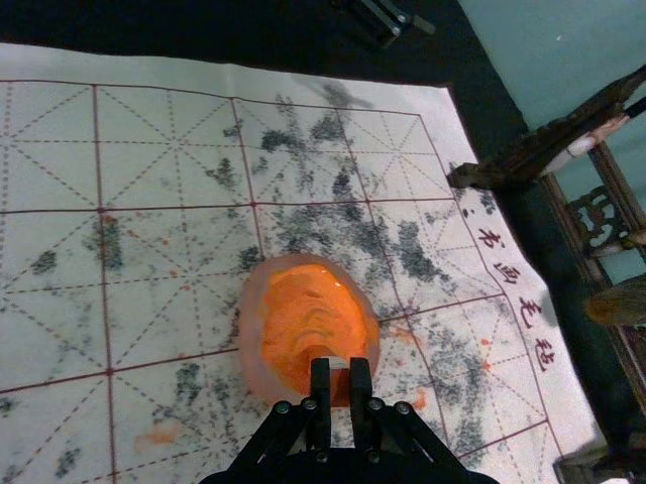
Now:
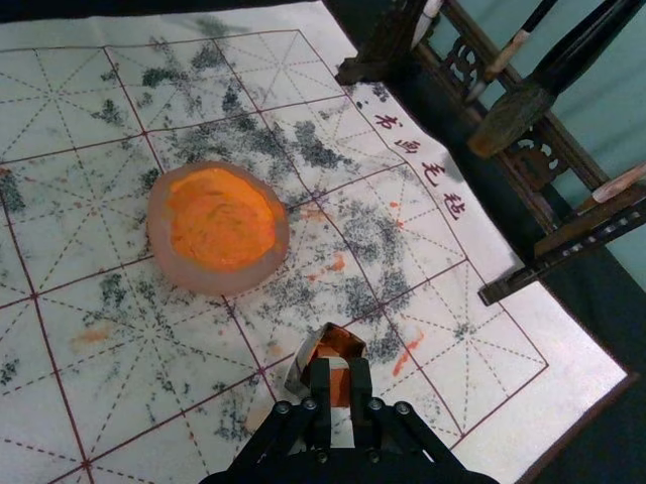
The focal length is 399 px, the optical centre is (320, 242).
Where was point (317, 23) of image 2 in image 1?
[438, 112]
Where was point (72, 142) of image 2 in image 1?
[181, 199]
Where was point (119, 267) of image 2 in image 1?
[199, 356]
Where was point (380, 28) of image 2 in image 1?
[512, 147]
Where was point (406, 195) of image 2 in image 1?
[499, 333]
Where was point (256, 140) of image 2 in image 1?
[359, 234]
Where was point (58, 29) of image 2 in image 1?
[193, 71]
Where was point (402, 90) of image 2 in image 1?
[509, 204]
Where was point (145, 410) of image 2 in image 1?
out of view
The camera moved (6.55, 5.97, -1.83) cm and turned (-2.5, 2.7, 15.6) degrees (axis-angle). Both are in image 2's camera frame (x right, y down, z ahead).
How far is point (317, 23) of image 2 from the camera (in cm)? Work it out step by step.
Match in image 1: (438, 112)
Lens distortion: small
Without the rotation = (438, 112) rotated by (2.5, -2.7, -15.6) degrees = (378, 69)
Parallax in x = 378 − 317 = 61 px
Pixels from centre = 378 − 320 = 58 px
Depth = (focal length × move right − pixels from centre × move ahead) / parallax = (399 × 6.55 − 58 × (-1.83)) / 61 = (2613.45 − (-106.14)) / 61 = 2719.59 / 61 = 44.6 cm
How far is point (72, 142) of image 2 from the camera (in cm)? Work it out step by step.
Match in image 1: (181, 199)
Lens distortion: small
Without the rotation = (181, 199) rotated by (2.5, -2.7, -15.6) degrees = (150, 223)
Parallax in y = 223 − 142 = 81 px
Pixels from centre = 223 − 242 = -19 px
Depth = (focal length × move down − pixels from centre × move ahead) / parallax = (399 × 5.97 − (-19) × (-1.83)) / 81 = (2382.03 − 34.77) / 81 = 2347.26 / 81 = 29.0 cm
